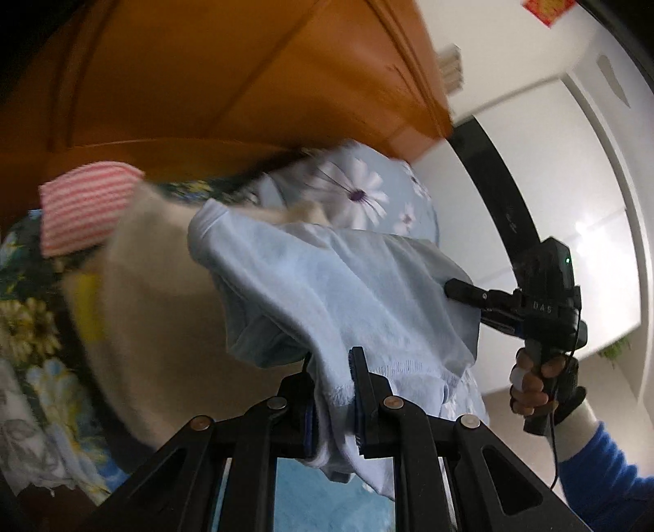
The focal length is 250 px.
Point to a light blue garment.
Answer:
(352, 287)

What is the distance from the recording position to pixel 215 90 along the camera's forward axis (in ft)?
0.790

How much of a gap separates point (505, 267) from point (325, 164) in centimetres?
146.5

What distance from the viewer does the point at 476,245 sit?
4.665 ft

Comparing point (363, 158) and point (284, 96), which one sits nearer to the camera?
point (284, 96)

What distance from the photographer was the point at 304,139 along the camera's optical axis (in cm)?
53.1

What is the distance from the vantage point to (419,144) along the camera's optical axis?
0.958 meters

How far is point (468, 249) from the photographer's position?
57.28 inches

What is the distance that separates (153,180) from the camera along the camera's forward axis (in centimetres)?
35.8

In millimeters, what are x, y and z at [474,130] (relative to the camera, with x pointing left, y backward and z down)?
(-899, -1153, -970)

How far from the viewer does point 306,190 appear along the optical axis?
51.9cm

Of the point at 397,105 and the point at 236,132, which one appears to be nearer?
the point at 236,132

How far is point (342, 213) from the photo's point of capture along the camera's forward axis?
0.531m

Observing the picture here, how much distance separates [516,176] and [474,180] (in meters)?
0.303

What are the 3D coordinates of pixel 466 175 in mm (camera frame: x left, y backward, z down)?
(-841, -1282, -683)

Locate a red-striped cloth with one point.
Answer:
(86, 205)

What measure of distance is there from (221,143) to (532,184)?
1681mm

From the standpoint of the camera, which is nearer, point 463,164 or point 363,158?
point 363,158

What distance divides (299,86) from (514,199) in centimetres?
149.8
